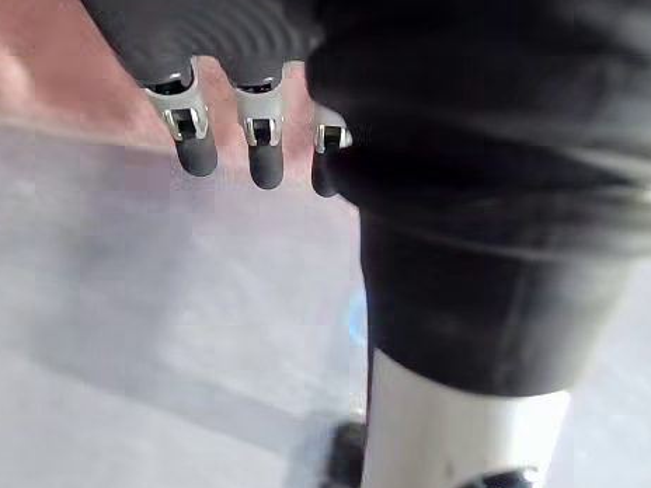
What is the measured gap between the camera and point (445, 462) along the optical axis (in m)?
0.069

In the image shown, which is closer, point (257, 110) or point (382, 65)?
point (382, 65)

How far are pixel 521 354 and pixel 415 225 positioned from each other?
2.3 centimetres

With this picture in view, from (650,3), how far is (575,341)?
4.3cm

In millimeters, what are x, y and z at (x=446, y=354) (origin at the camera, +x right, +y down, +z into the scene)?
(18, 16, 64)

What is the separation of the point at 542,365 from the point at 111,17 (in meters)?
0.102

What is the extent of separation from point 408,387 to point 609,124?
0.151 feet

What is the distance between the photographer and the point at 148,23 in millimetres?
86

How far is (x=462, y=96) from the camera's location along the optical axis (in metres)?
0.050

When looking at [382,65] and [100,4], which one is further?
[100,4]

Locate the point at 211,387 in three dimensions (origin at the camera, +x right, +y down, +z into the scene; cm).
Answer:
(-10.0, 12.5, 37.2)

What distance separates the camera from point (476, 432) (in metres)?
0.066

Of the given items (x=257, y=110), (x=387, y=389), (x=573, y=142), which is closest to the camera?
(x=573, y=142)

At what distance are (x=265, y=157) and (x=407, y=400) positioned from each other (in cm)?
16.3

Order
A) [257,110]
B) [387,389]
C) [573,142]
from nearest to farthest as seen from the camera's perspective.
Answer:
[573,142], [387,389], [257,110]

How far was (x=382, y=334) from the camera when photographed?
71 mm

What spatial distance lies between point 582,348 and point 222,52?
92mm

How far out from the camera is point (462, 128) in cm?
5.2

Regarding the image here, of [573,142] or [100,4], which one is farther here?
[100,4]

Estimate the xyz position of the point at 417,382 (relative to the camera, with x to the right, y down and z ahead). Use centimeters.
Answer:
(1.4, 2.2, 6.7)

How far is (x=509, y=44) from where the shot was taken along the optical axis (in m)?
0.046

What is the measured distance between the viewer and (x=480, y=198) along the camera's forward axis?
5.3 cm

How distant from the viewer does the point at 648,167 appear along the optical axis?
52 millimetres
